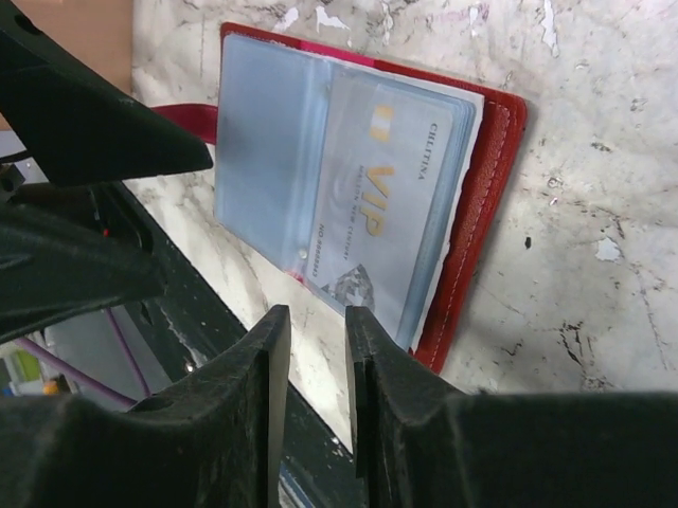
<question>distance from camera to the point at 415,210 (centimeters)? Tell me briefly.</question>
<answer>The point at 415,210 sits 15.2 cm from the camera.</answer>
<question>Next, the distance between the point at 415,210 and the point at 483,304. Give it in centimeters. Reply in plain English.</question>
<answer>Straight-line distance, the point at 415,210 to the point at 483,304: 3.9 cm.</answer>
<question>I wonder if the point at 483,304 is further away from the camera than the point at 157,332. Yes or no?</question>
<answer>No</answer>
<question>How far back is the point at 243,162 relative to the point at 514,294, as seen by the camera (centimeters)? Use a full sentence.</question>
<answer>Relative to the camera, the point at 243,162 is deeper than the point at 514,294 by 7.9 cm.</answer>
